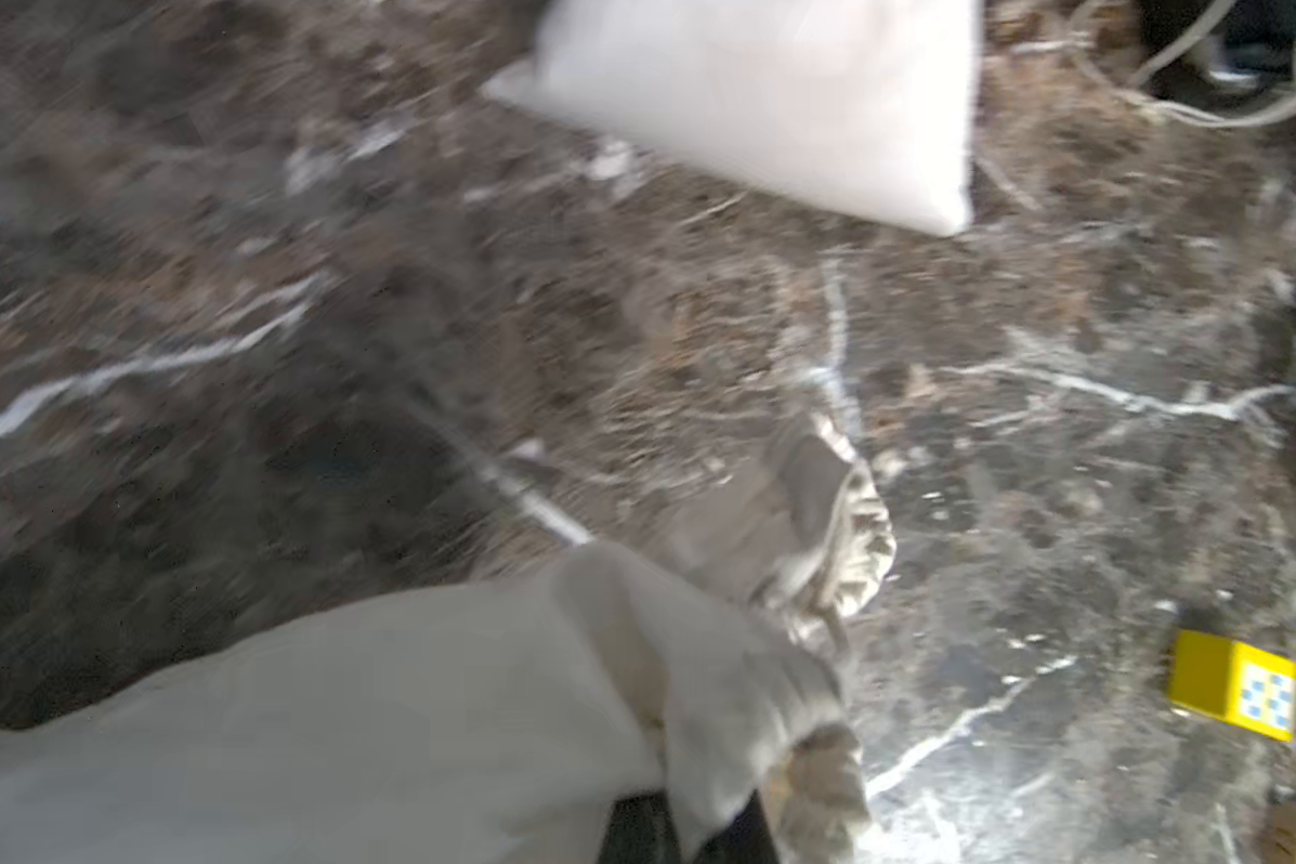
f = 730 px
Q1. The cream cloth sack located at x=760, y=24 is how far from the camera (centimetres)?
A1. About 21.3 centimetres.

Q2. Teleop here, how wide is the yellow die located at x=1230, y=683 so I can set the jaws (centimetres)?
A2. About 2.9 centimetres.

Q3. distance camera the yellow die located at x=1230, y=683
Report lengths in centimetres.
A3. About 28.1 centimetres.

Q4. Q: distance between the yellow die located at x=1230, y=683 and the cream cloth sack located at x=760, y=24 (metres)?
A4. About 0.289 metres.

